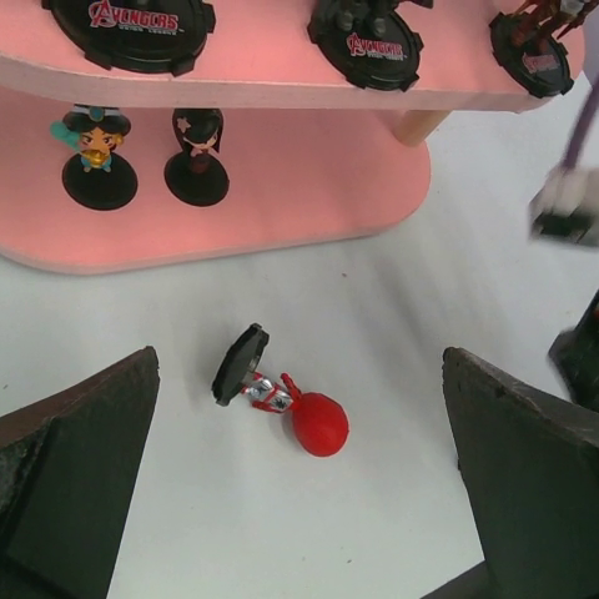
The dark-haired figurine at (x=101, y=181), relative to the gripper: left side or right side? Pretty sure it's left.
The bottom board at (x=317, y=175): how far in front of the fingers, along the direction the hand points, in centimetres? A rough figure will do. About 26 centimetres along the axis.
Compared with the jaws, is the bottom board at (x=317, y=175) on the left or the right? Should be right.
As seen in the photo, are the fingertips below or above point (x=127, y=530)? In the photo, the fingertips are above point (x=127, y=530).
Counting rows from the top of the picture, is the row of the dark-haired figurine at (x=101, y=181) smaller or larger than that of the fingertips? The row number is smaller for the dark-haired figurine at (x=101, y=181).
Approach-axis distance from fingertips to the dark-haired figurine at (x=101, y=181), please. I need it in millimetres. It's 186 millimetres.
